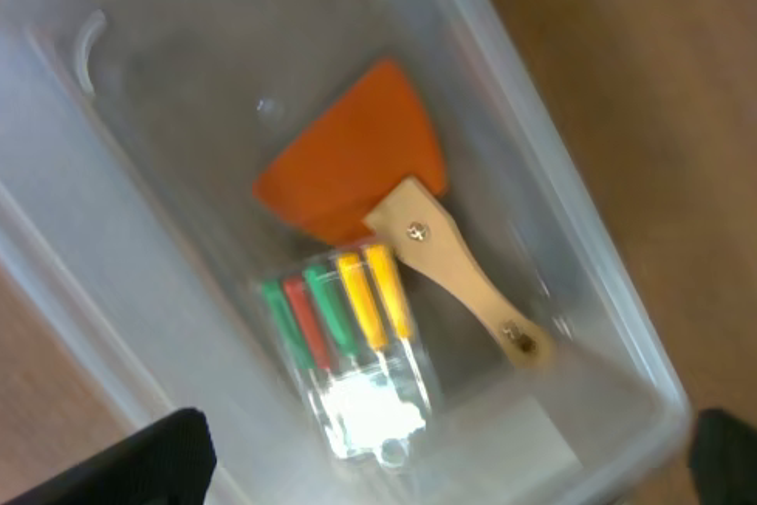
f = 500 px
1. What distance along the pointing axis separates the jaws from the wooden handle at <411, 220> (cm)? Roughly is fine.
17 cm.
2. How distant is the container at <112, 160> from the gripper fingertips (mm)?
247 mm.
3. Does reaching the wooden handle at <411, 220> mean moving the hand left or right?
Left.
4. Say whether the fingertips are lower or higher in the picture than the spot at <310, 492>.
Higher.
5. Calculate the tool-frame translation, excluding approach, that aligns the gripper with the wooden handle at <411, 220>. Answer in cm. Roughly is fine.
2 cm to the left, 2 cm down.
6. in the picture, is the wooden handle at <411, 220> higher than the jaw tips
Yes.
